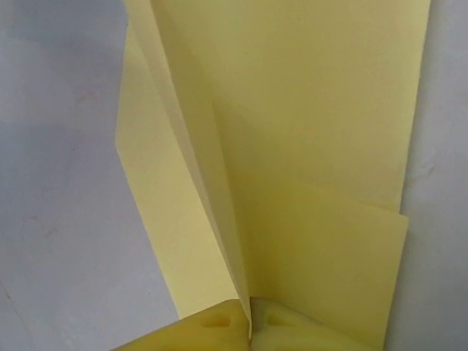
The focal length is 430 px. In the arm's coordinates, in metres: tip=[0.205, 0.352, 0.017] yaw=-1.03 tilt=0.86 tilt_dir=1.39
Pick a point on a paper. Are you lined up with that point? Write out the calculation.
Paper: pixel (279, 23)
Spot straight below the gripper: (267, 315)
Error right in the picture ~ 0.007 m
Error up in the picture ~ 0.066 m
Picture right, in the arm's axes = (cos(yaw), sin(yaw)) = (cos(-1.03), sin(-1.03)) = (0.515, -0.857)
Picture up, in the arm's axes = (-sin(yaw), cos(yaw)) = (0.857, 0.515)
Move = error right * picture right + error up * picture up = 0.007 * (0.515, -0.857) + 0.066 * (0.857, 0.515) = (0.060, 0.028) m
Goal = tip + move = (0.205, 0.352) + (0.060, 0.028) = (0.265, 0.380) m
Length of the move = sqrt(0.060**2 + 0.028**2) = 0.066 m
Lined up (within 0.02 m)? 0.066 >= 0.02, so no
